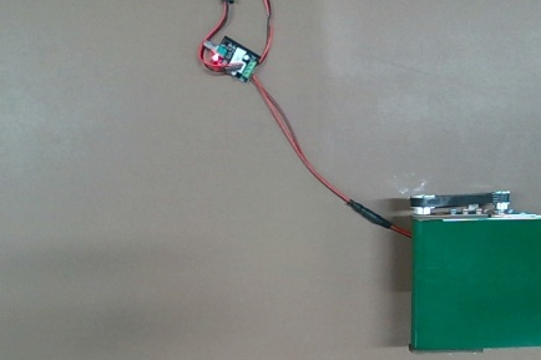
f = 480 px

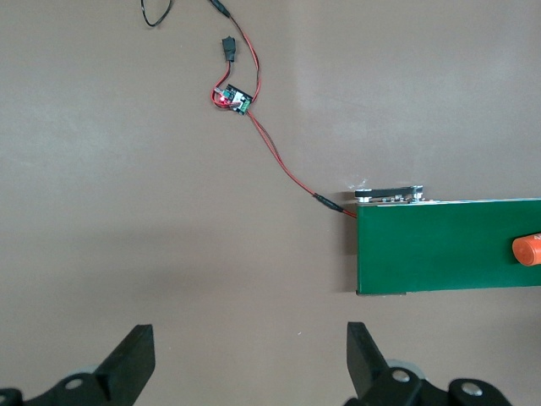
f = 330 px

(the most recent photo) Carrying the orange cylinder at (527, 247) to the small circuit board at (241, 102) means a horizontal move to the left in the frame.
